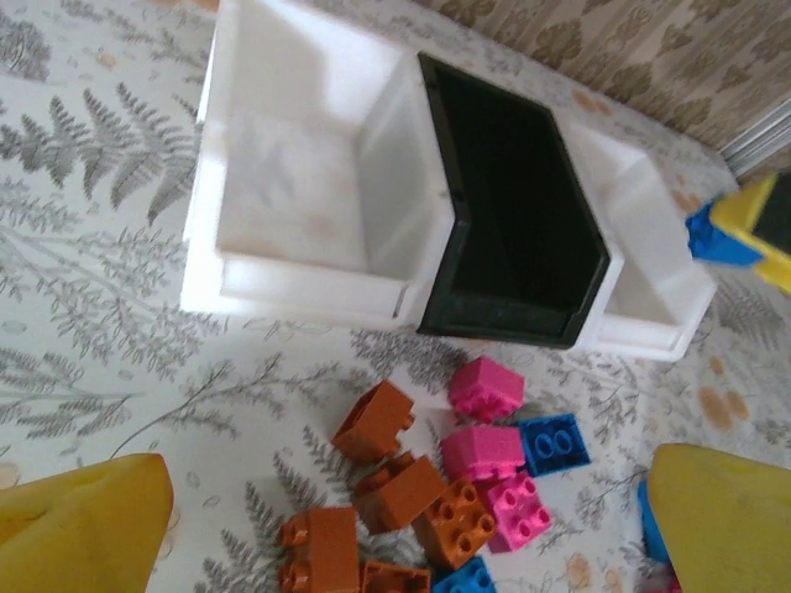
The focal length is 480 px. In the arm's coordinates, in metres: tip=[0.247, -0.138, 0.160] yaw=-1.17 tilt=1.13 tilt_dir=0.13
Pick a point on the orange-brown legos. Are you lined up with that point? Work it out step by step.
Orange-brown legos: at (398, 489)
Spot straight below the gripper: (238, 558)
Gap right in the picture ≈ 0.058 m
Gap up in the picture ≈ 0.026 m
Picture right, in the arm's axes = (cos(yaw), sin(yaw)) = (cos(-1.17), sin(-1.17)) = (0.390, -0.921)
Picture up, in the arm's axes = (-sin(yaw), cos(yaw)) = (0.921, 0.390)
Move = gap right × picture right + gap up × picture up = 0.058 × (0.390, -0.921) + 0.026 × (0.921, 0.390) = (0.047, -0.043) m
New position = tip + move = (0.247, -0.138) + (0.047, -0.043) = (0.294, -0.181) m
Distance to move = √(0.047² + (-0.043)²) = 0.064 m
Lined up (within 0.02 m)? 0.064 ≥ 0.02, so no
